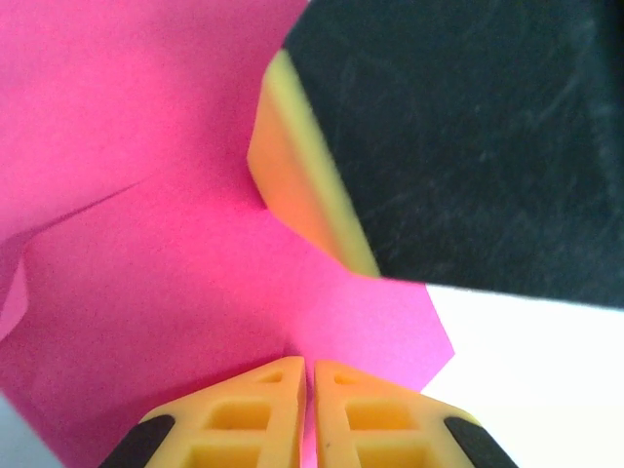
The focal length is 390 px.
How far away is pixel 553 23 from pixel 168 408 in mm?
74

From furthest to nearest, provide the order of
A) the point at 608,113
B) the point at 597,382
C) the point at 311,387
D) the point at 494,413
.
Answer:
the point at 597,382 > the point at 494,413 > the point at 311,387 > the point at 608,113

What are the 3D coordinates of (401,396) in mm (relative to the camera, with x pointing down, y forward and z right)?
(29, 71, 18)

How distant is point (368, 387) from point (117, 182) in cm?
6.3

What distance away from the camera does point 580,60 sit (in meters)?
0.031

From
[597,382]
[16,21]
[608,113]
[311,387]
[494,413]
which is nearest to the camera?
[608,113]

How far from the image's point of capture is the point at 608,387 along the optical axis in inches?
6.95

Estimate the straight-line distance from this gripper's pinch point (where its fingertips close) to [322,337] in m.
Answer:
0.010

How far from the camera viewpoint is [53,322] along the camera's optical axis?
69mm

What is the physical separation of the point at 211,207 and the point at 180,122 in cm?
1.9

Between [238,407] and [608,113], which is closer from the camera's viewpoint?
[608,113]

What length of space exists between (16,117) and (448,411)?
0.090 m

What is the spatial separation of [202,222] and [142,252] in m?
0.013

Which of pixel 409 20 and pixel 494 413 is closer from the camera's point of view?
pixel 409 20

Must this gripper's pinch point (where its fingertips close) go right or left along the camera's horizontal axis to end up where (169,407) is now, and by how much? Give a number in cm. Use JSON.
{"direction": "left", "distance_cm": 2.5}

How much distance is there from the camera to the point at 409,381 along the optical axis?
11.4 cm

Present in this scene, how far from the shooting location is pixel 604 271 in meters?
0.036

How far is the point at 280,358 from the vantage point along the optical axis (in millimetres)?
92

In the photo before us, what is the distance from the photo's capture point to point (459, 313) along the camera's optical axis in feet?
0.407

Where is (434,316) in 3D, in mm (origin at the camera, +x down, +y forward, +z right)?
(24, 118, 40)

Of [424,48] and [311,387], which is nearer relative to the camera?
[424,48]

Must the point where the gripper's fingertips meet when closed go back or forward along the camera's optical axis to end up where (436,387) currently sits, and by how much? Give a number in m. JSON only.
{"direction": "forward", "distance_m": 0.026}

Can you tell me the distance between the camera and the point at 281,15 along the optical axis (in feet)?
0.294

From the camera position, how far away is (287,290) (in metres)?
0.093

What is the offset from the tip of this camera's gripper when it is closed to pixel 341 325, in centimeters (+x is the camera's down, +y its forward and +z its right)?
(-1.1, 0.7, 0.9)

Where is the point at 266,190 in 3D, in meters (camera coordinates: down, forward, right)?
(-0.010, 0.079, -0.008)
